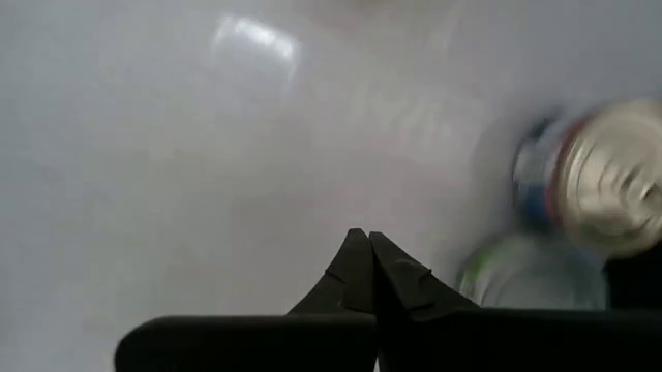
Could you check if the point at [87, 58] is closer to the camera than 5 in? no
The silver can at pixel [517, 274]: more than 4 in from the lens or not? yes
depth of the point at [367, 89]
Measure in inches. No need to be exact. Around 8 in.
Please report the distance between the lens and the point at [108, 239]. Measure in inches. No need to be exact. Depth: 7 in.
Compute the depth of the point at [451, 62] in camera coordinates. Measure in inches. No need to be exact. 8 in.
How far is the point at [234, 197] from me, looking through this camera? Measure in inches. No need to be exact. The point at [234, 197] sits about 8 in away.
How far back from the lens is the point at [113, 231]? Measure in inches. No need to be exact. I'd say 7 in.
